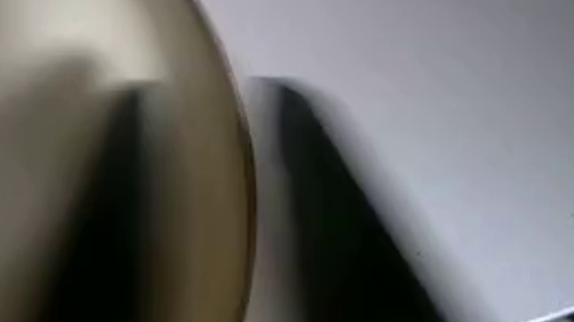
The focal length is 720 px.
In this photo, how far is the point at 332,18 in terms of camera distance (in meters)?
0.16

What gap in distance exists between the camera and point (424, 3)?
161 millimetres

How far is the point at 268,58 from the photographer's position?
158 mm

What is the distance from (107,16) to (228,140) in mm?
36

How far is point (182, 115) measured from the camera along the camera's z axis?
14.0 centimetres

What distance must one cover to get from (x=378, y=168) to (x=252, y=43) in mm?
38

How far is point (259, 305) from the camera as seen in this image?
14.1 centimetres

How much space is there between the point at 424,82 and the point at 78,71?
0.07 metres

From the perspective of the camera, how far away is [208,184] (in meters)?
0.14

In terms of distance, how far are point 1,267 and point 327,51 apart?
82 millimetres

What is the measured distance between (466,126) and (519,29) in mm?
24

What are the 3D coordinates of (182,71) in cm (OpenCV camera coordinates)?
(-2.1, -1.8, 14.1)

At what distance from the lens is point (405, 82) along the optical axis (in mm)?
158

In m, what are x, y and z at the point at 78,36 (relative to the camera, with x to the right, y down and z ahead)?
(-0.043, -0.026, 0.144)

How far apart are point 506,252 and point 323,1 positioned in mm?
64

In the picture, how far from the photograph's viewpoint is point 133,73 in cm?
14.3

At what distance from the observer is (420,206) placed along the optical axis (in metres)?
0.15

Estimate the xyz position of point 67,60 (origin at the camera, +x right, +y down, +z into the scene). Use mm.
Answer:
(-45, -21, 144)
